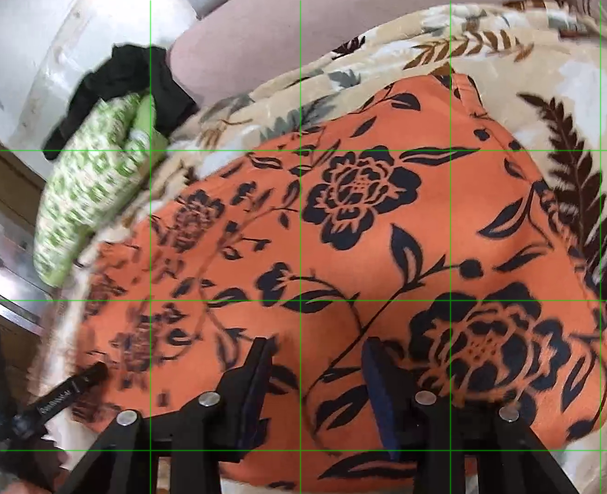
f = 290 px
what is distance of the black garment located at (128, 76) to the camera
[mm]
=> 431
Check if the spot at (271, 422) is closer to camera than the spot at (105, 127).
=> yes
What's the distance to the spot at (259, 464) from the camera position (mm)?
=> 106
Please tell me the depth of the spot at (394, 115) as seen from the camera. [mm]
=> 176
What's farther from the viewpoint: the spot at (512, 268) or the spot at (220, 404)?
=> spot at (512, 268)
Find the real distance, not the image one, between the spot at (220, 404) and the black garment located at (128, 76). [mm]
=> 639
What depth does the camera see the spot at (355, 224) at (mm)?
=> 157
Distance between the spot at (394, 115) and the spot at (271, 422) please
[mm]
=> 202
